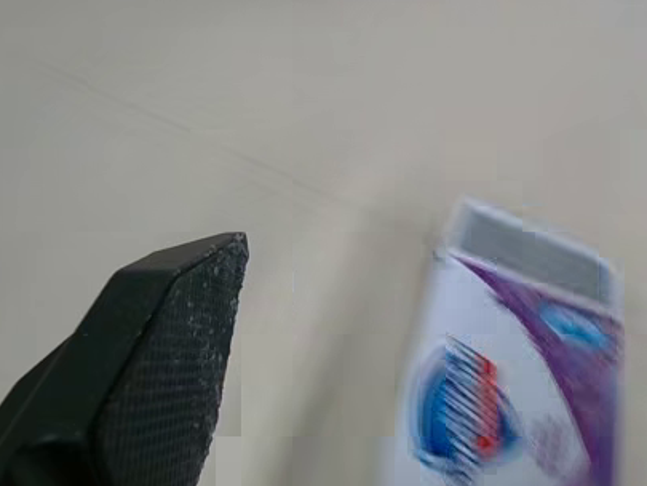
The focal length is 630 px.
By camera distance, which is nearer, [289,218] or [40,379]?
[40,379]

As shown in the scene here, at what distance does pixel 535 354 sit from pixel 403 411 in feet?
0.138

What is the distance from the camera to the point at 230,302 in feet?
0.329

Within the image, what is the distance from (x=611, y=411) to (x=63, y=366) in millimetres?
149

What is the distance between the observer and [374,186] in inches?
9.12

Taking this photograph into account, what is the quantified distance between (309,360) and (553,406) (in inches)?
2.74

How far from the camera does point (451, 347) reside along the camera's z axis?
0.182 m

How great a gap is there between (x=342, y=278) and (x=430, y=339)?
0.117 ft

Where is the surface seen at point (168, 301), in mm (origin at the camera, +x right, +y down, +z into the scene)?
(-17, 6, 74)

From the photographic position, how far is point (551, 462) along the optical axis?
0.516ft

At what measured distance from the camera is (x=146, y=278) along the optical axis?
76mm

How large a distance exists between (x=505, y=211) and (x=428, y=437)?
9.2cm

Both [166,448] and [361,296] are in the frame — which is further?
[361,296]

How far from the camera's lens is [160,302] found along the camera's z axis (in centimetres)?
7.2

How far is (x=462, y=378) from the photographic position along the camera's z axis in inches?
6.84

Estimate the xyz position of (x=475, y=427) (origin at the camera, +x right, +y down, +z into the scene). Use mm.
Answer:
(40, 49, 164)

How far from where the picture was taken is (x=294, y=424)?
0.172 m

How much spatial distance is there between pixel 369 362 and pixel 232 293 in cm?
9.1

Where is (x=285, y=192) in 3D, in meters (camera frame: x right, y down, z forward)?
(-0.013, -0.018, 0.230)

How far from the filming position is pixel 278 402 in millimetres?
176
